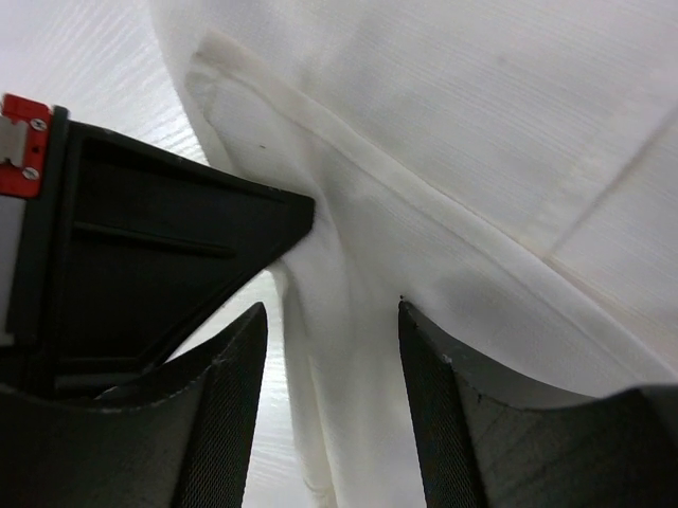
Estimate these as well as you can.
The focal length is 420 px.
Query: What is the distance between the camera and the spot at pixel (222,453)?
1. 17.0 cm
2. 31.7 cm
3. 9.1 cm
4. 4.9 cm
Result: 3.
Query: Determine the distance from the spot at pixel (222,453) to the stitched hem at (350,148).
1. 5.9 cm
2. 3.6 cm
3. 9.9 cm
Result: 3.
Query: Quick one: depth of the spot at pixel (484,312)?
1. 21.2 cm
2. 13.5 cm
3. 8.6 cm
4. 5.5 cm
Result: 2.
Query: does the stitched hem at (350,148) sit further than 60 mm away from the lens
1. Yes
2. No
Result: 1.
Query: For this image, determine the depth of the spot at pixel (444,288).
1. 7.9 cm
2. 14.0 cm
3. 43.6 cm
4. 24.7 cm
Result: 2.
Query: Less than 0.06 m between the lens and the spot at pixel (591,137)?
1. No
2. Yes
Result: 1.
